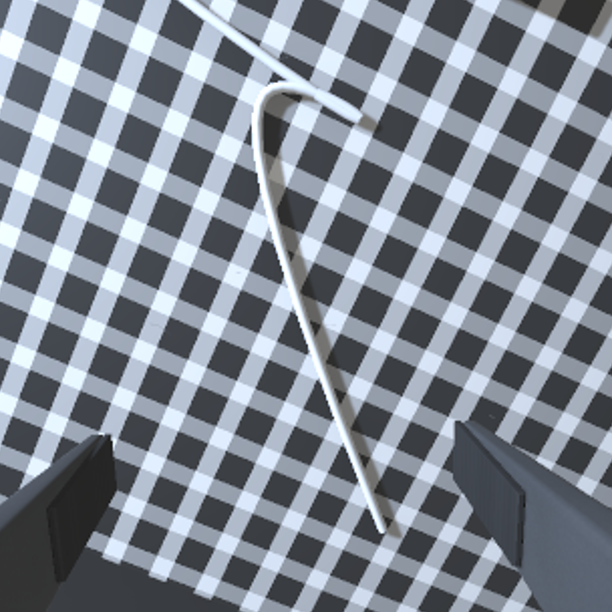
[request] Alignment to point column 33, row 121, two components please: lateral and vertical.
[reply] Move 10.5 centimetres left and 10.4 centimetres up.
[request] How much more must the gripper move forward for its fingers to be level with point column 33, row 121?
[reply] About 10.1 centimetres.
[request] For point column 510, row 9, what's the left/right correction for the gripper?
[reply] I'd say 9.6 centimetres right.
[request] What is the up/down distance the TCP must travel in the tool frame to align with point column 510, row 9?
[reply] Target offset 15.0 centimetres up.
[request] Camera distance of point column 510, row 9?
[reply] The depth is 21.9 centimetres.
